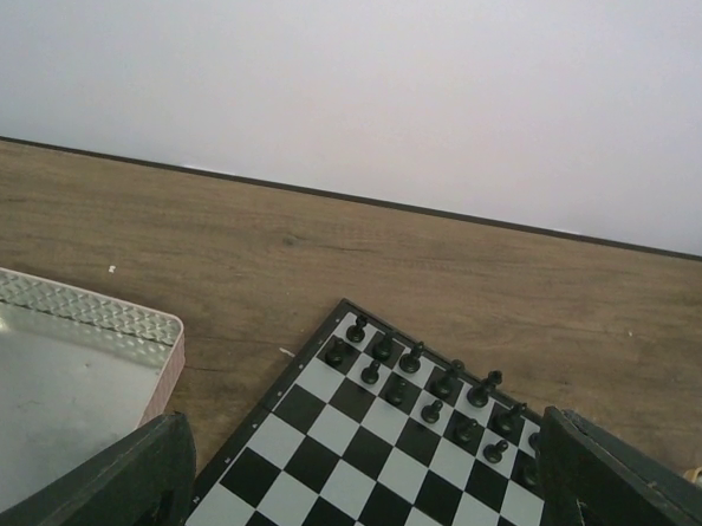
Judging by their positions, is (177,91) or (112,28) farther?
(177,91)

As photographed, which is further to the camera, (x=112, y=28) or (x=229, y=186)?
(x=229, y=186)

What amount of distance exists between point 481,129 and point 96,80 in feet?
1.466

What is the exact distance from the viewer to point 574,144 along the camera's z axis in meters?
0.604

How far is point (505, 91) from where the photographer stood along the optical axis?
54.4 centimetres

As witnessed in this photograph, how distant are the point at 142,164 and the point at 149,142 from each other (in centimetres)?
2.9

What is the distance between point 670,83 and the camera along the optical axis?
54.8 cm

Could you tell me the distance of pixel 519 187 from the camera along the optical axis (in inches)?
25.56

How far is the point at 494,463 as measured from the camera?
374mm

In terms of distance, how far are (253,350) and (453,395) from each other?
0.184 m

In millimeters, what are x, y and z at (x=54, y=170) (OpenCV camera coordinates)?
(-321, -100, 507)

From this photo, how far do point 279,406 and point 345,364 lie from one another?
7.1 centimetres

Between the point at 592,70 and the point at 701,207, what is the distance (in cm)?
34.1

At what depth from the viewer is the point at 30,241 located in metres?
0.436

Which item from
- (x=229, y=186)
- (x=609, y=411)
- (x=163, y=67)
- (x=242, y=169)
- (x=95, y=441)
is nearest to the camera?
(x=95, y=441)

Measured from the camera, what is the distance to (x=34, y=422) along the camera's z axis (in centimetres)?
32.7

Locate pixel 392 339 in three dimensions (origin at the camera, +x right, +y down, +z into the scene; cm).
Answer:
(3.9, 7.1, 42.8)

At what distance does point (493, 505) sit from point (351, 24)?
46.8 centimetres

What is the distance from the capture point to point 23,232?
1.447 ft

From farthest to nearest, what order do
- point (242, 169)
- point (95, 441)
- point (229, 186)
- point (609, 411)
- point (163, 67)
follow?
point (242, 169) → point (229, 186) → point (163, 67) → point (609, 411) → point (95, 441)

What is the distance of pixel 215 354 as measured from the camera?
0.403 meters

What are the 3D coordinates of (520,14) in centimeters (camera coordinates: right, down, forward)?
(17.9, -26.1, 48.3)

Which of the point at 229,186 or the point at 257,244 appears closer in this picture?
the point at 257,244
